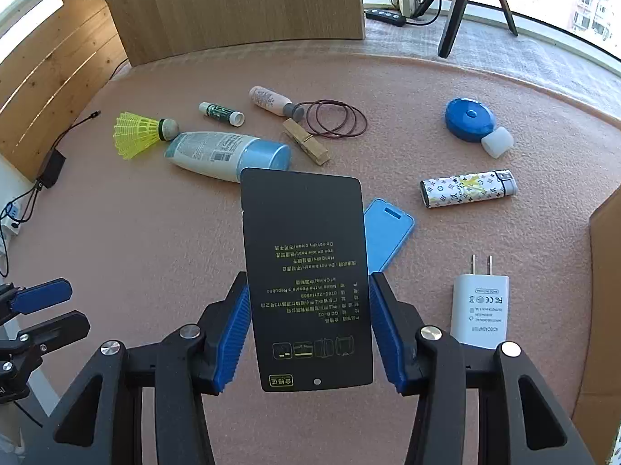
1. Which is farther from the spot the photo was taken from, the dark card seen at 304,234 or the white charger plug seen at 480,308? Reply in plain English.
The white charger plug is farther.
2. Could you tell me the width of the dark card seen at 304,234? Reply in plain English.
Around 48 millimeters across.
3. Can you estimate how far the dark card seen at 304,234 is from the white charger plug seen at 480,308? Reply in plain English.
approx 115 millimeters
